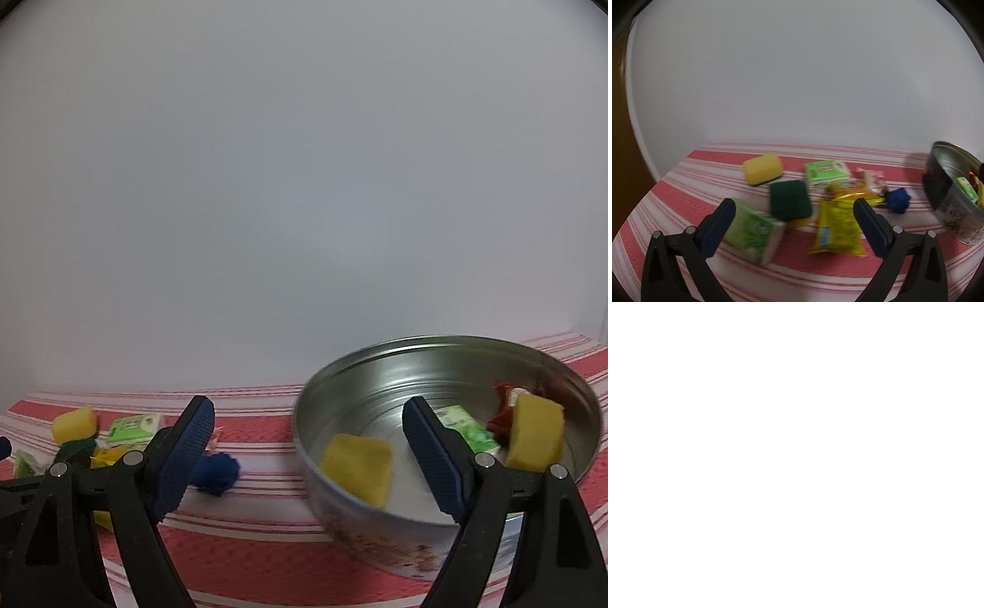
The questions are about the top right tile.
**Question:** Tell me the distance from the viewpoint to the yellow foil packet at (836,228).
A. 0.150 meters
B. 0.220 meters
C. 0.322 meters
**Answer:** A

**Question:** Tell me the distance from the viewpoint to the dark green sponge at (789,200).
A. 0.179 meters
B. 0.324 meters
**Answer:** A

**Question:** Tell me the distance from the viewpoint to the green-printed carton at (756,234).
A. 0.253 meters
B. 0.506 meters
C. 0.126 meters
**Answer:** C

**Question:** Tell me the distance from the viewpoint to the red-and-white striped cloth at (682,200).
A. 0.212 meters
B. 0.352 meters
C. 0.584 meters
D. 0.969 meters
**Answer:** A

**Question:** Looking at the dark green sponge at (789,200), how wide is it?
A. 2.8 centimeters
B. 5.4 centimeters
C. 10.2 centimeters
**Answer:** B

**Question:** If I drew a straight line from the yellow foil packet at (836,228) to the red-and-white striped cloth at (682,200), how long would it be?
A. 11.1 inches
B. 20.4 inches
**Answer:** A

